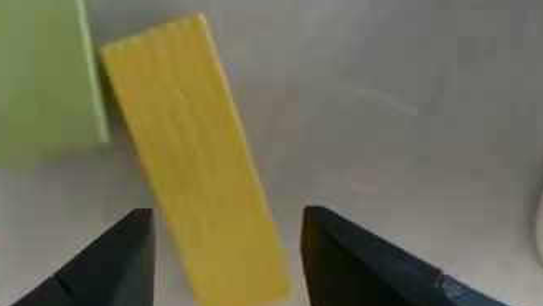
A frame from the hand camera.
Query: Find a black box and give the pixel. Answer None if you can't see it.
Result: None
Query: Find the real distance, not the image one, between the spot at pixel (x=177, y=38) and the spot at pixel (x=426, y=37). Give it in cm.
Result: roughly 7.5 cm
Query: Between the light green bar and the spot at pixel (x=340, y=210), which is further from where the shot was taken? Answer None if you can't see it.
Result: the spot at pixel (x=340, y=210)
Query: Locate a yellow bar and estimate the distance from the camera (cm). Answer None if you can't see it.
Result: (x=197, y=166), 11.1 cm
